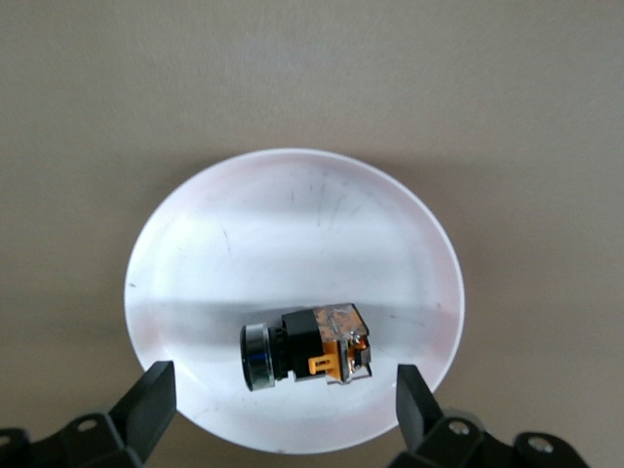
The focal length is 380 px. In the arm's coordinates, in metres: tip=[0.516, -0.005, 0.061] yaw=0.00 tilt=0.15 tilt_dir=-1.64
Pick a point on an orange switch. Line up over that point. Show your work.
Orange switch: at (307, 352)
Going straight down, the gripper lands at: (293, 333)
Gap right in the image ≈ 0.007 m
Gap up in the image ≈ -0.008 m
Image right, in the arm's axes = (cos(yaw), sin(yaw)) = (cos(0.00), sin(0.00)) = (1.000, 0.000)
Image up, in the arm's axes = (-sin(yaw), cos(yaw)) = (0.000, 1.000)
Move = gap right * image right + gap up * image up = 0.007 * (1.000, 0.000) + (-0.008) * (0.000, 1.000) = (0.007, -0.008) m
Goal = tip + move = (0.516, -0.005) + (0.007, -0.008) = (0.523, -0.013) m
Distance to move = sqrt(0.007^2 + (-0.008)^2) = 0.011 m
Already lined up (within 0.02 m)? 0.011 < 0.02, so yes
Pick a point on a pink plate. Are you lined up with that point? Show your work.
Pink plate: at (293, 234)
Going straight down, the gripper lands at: (293, 333)
Gap right in the image ≈ 0.000 m
Gap up in the image ≈ 0.046 m
Image right, in the arm's axes = (cos(yaw), sin(yaw)) = (cos(0.00), sin(0.00)) = (1.000, 0.000)
Image up, in the arm's axes = (-sin(yaw), cos(yaw)) = (0.000, 1.000)
Move = gap right * image right + gap up * image up = 0.000 * (1.000, 0.000) + 0.046 * (0.000, 1.000) = (0.000, 0.046) m
Goal = tip + move = (0.516, -0.005) + (0.000, 0.046) = (0.516, 0.041) m
Distance to move = sqrt(0.000^2 + 0.046^2) = 0.046 m
Lined up (within 0.02 m)? 0.046 >= 0.02, so no
